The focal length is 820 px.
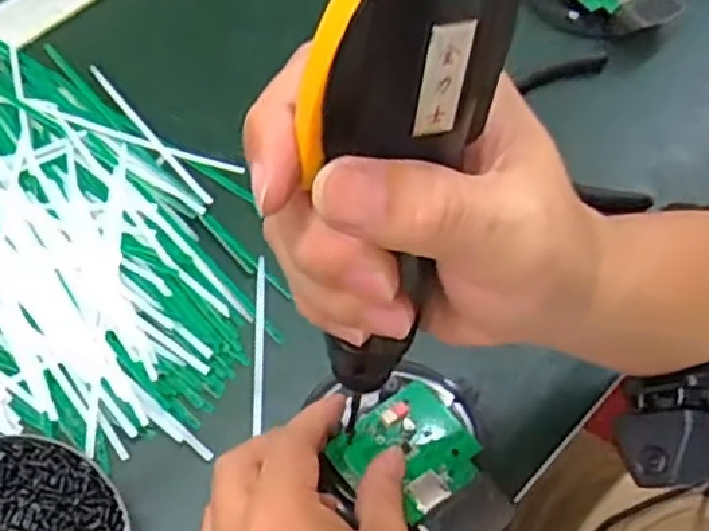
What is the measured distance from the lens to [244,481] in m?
0.318

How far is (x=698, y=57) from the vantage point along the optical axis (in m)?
0.541

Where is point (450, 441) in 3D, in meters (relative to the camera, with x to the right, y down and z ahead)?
(0.042, 0.081, 0.369)

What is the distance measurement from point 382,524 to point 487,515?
57mm

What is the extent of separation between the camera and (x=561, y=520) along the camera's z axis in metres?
0.608

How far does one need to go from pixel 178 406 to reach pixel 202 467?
32 millimetres

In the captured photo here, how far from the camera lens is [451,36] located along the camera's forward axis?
18.1 centimetres

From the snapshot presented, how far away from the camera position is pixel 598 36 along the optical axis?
0.537 meters

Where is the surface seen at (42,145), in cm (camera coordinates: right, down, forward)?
(-17.9, -6.6, 46.1)

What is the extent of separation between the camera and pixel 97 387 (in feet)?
1.244

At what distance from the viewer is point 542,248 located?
0.725 ft

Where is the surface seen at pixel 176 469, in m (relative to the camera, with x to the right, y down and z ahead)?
(-0.083, 0.096, 0.366)

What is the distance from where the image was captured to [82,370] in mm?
382

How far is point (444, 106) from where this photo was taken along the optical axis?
19.6cm
